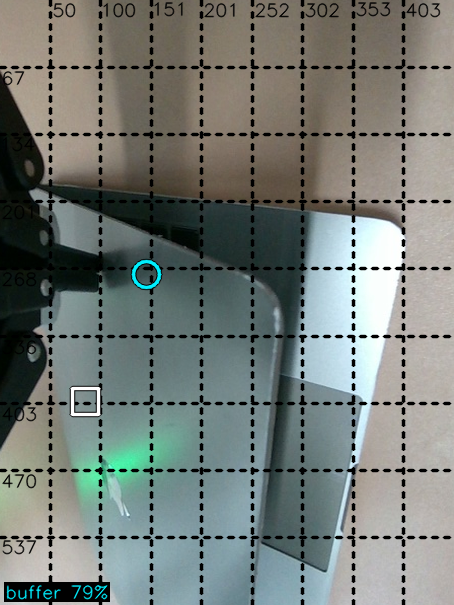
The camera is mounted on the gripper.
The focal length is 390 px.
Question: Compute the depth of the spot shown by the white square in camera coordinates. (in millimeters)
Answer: 251 mm

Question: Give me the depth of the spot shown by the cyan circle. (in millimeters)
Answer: 152 mm

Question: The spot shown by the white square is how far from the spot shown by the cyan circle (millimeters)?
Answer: 138 mm

